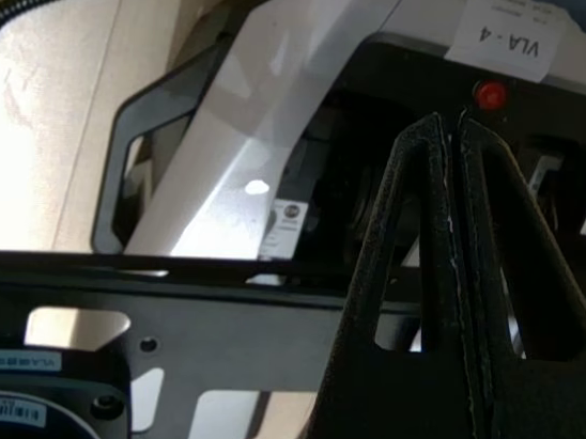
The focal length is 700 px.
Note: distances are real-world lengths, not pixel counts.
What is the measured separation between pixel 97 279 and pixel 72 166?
64.5 cm

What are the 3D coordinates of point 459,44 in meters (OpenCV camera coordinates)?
(0.156, -0.165, 0.630)

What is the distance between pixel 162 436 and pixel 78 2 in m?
0.617

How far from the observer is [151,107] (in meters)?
0.608

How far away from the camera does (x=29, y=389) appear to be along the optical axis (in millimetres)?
263

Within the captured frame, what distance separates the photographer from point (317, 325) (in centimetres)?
30.2

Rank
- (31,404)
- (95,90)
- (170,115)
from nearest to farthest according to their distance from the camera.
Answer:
1. (31,404)
2. (170,115)
3. (95,90)

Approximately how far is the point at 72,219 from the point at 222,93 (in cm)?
40.7

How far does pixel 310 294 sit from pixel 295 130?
33.8 cm

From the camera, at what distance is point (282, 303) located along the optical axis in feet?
0.971

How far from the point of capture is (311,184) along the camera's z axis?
67.8 centimetres

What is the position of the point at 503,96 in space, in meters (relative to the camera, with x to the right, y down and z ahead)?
(0.203, -0.119, 0.645)

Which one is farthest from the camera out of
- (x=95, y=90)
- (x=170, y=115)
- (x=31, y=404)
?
(x=95, y=90)

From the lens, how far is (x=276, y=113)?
0.603 metres

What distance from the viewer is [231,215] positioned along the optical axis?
643mm

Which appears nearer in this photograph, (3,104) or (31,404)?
(31,404)

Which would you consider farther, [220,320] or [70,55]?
[70,55]

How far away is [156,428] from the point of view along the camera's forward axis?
30.9cm

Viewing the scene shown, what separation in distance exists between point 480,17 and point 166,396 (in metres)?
0.474

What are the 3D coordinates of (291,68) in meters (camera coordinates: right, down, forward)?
(0.000, -0.128, 0.585)

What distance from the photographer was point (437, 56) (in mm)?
624

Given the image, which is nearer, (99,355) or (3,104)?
(99,355)

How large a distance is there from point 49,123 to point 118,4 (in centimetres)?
16.5
